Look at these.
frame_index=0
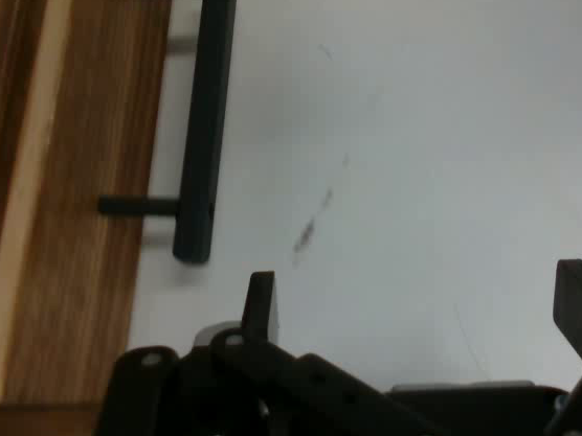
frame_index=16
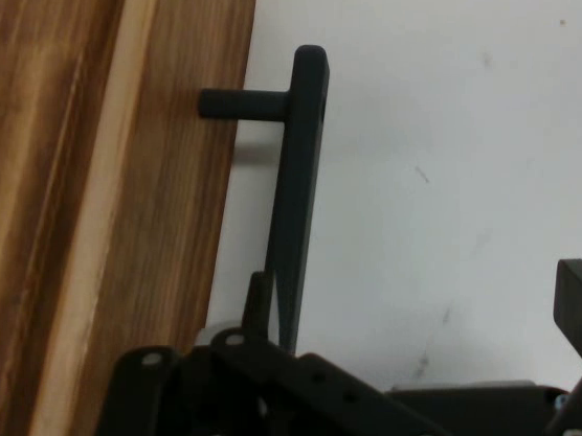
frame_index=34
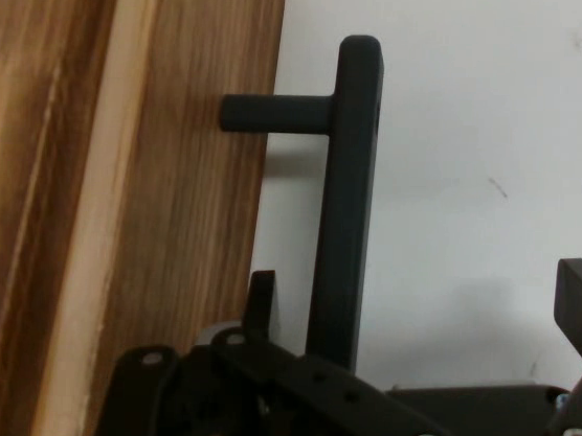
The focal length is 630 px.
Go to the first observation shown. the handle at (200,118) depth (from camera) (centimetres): 31
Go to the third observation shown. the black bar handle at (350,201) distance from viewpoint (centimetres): 19
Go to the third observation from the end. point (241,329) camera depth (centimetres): 14
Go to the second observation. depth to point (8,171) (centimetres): 20
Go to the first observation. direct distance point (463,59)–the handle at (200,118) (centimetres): 16
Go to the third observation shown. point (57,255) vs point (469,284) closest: point (57,255)
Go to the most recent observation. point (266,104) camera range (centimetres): 20
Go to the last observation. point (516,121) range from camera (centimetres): 26
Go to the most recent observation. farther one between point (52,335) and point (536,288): point (536,288)
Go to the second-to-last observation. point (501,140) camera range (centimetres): 31
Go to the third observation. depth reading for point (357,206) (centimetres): 19
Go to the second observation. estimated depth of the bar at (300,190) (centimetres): 25
